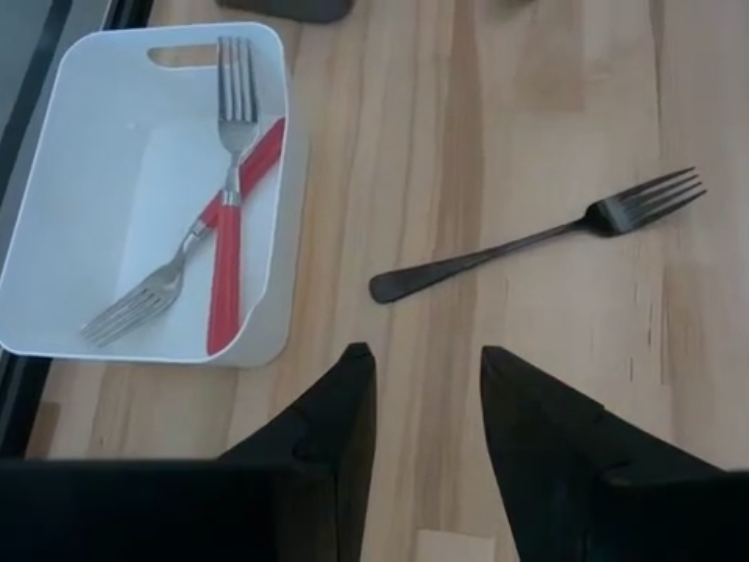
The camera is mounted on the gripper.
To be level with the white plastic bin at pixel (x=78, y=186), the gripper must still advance 214 millimetres.
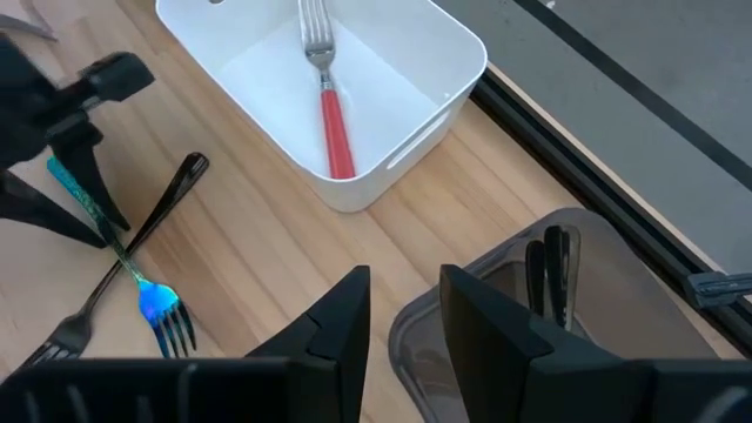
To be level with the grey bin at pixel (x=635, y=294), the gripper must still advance 137 millimetres.
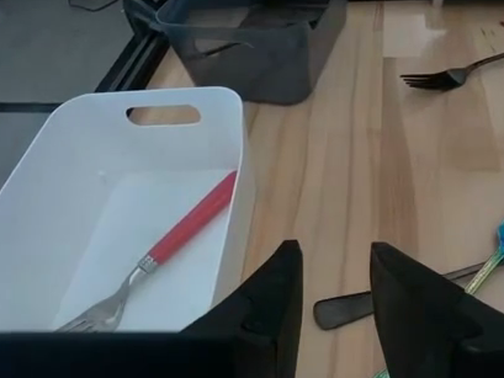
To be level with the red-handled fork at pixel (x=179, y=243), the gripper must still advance 158 millimetres.
